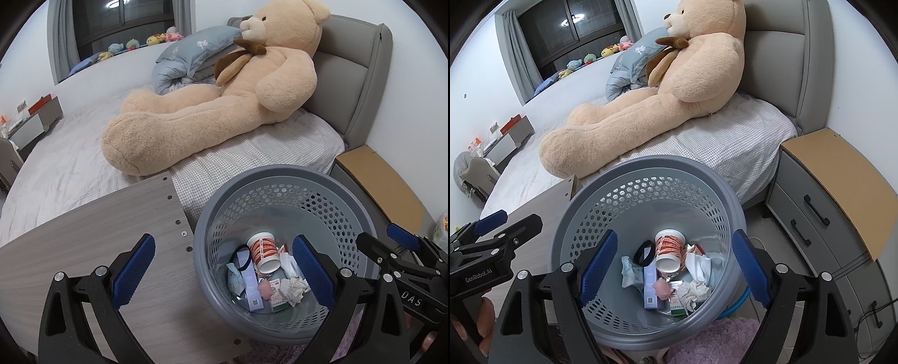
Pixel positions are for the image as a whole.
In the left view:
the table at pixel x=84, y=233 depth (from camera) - 21.7 centimetres.
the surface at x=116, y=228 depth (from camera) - 22.7 centimetres.
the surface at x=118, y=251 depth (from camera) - 20.3 centimetres.
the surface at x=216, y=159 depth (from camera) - 49.7 centimetres.
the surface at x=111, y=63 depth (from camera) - 98.6 centimetres.
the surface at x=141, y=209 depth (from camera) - 25.3 centimetres.
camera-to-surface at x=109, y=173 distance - 46.1 centimetres.
